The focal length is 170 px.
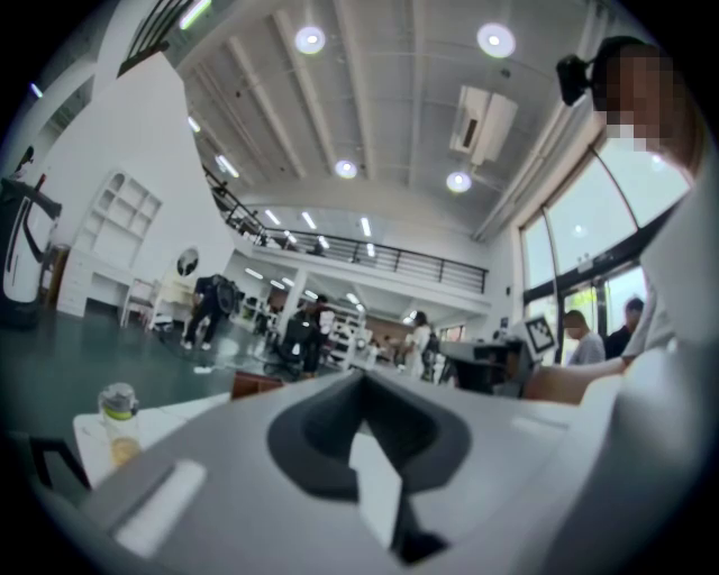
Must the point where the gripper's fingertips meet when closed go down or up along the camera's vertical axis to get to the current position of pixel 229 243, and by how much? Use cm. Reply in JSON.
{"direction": "up", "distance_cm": 101.2}

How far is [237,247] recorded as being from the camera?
4.49 meters

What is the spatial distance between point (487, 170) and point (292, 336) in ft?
18.01

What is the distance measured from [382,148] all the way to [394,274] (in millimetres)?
3709

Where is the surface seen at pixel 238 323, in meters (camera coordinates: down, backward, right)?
(1.306, -5.152, -4.280)

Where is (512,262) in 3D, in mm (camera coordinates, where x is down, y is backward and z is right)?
(-538, -2893, 3292)

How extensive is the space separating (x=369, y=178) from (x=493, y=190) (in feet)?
12.69

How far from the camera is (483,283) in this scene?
3950 mm

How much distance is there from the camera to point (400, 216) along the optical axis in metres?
4.80

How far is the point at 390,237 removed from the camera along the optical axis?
4744 millimetres

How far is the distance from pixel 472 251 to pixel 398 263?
2.21m

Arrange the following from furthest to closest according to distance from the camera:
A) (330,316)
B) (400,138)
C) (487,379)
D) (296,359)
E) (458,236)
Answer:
(458,236) > (400,138) > (330,316) > (296,359) > (487,379)

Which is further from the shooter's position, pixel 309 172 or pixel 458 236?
pixel 309 172

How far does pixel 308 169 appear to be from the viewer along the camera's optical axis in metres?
5.45

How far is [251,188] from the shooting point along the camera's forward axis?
6251 millimetres

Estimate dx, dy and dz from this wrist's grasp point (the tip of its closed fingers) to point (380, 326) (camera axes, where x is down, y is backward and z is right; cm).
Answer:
(166.3, -712.7, 87.6)

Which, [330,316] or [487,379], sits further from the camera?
[330,316]

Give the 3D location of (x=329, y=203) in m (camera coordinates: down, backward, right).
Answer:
(-2.815, -5.309, -1.021)

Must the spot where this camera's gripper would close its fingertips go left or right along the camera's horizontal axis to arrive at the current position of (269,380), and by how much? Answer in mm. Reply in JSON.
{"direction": "left", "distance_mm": 350}

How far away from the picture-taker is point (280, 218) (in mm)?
7751

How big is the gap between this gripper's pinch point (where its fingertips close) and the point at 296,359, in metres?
2.69

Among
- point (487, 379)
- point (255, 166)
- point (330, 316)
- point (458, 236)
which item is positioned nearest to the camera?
point (487, 379)

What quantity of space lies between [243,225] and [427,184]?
601.6 cm

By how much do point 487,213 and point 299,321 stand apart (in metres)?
6.08

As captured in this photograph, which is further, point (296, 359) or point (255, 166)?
point (255, 166)

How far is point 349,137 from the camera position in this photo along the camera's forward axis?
13.259 feet

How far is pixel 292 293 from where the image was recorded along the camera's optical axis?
14.526 feet
